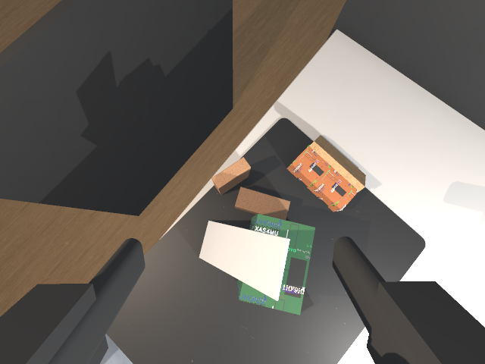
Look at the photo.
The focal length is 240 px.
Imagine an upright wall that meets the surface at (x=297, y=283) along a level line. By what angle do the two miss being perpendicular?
0 degrees.

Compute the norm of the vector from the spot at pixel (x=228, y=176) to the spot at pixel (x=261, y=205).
9.3cm.

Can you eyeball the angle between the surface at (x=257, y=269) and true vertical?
33 degrees.

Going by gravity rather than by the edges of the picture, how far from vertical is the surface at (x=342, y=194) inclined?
90 degrees.

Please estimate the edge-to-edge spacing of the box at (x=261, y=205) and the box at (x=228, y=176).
1.3cm.

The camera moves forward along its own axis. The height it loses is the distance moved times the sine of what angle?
79 degrees.

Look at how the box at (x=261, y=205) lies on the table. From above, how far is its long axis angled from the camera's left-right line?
16 degrees.

